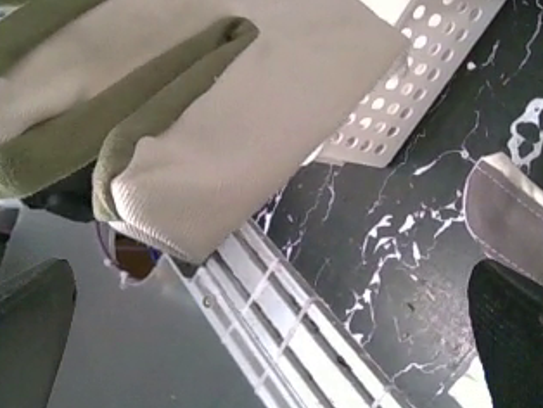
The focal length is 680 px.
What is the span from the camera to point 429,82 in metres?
0.430

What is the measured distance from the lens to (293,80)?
0.589ft

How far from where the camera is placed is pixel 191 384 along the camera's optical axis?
0.592 metres

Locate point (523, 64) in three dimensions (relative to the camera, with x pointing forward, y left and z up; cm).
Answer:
(40.7, -15.3, 8.5)

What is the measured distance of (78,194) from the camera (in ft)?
1.791

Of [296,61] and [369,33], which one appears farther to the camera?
[369,33]

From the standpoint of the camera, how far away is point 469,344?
41.0 cm

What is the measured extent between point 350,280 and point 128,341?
0.920ft

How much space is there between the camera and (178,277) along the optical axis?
624 mm

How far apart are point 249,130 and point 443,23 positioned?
273mm

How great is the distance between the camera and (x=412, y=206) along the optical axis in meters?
0.453

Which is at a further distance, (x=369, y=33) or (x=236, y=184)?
(x=369, y=33)

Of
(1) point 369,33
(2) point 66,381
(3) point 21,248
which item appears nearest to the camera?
(1) point 369,33

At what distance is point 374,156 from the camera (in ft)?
1.486

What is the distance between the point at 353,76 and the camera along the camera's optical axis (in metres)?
0.196

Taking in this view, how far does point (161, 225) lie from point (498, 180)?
26.8 centimetres

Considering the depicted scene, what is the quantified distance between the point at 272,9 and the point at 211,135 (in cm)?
5.7

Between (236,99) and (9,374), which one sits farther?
(236,99)

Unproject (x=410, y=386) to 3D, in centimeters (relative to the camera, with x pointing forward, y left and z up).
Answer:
(43.6, -8.9, -11.7)

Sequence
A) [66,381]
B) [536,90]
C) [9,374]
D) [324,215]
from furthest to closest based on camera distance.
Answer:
[66,381], [324,215], [536,90], [9,374]

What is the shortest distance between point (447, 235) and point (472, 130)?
69mm

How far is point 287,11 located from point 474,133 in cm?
26.0

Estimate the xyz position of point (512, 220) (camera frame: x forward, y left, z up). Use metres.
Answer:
(0.368, -0.132, -0.009)
